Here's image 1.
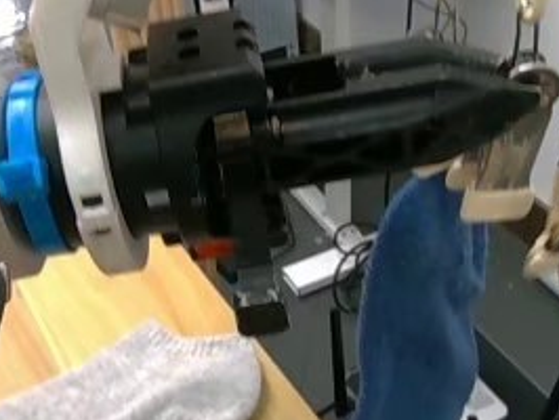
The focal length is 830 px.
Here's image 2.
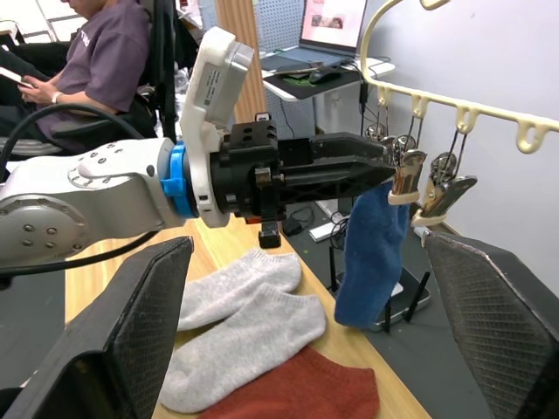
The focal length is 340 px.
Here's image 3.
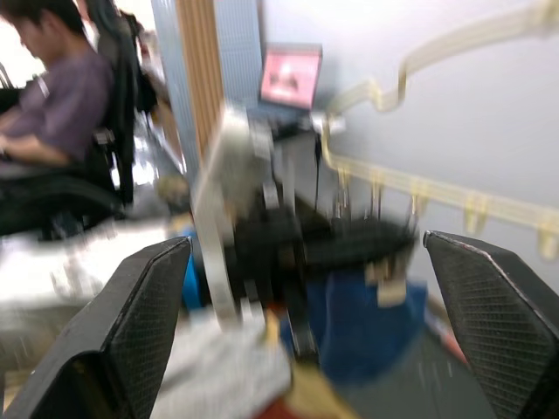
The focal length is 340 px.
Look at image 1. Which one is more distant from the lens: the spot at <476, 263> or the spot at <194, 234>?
the spot at <476, 263>
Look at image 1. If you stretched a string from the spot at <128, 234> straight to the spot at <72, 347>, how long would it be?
10.5 in
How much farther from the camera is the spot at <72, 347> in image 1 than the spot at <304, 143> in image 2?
9.5 in
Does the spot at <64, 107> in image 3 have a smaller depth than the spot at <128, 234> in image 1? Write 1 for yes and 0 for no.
0
